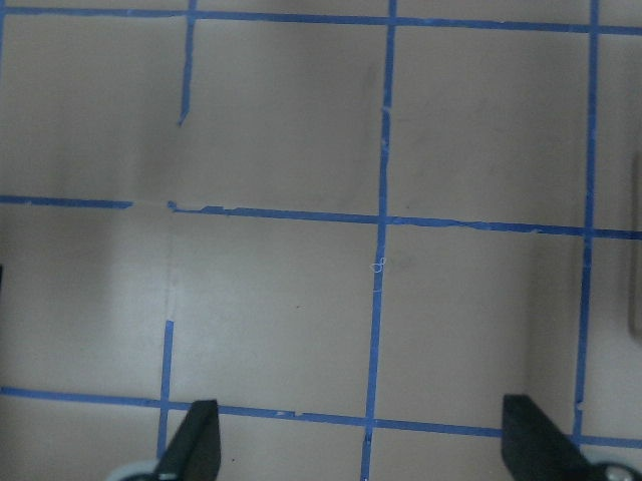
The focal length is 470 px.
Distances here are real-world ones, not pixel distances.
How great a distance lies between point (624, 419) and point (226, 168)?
1.794ft

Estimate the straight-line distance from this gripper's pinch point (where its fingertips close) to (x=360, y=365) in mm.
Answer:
399

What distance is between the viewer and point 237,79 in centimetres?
56.1

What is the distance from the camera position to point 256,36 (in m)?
0.561

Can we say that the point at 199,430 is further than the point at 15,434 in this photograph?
No

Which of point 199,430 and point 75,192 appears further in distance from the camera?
point 75,192

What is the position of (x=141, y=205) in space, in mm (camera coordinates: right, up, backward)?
(-219, 42, -564)

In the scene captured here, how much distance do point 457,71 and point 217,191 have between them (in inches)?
12.53

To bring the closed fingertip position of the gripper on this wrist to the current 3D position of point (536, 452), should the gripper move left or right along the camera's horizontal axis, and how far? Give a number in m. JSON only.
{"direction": "right", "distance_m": 0.044}

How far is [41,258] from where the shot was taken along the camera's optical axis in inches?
22.39

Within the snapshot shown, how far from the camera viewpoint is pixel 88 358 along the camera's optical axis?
56.4 cm

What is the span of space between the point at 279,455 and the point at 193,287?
0.735 feet

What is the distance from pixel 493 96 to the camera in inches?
21.49

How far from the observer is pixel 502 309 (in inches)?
21.30

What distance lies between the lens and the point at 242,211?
558mm

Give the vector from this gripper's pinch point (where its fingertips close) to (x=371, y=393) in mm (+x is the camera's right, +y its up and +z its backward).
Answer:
(45, -121, -387)

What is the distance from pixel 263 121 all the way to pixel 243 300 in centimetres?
21.5

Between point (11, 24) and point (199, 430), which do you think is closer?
point (199, 430)

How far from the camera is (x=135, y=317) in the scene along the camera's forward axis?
56.2cm

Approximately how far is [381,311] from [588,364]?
0.244m

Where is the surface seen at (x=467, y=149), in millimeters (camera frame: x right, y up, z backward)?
(169, 106, -546)

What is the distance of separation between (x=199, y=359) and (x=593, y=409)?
46.2 cm

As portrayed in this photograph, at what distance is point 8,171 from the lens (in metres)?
0.573

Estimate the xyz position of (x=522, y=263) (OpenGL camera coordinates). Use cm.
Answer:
(23.1, -2.6, -54.1)

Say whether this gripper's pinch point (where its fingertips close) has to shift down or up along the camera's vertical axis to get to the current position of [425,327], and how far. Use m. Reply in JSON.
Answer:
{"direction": "down", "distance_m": 0.044}
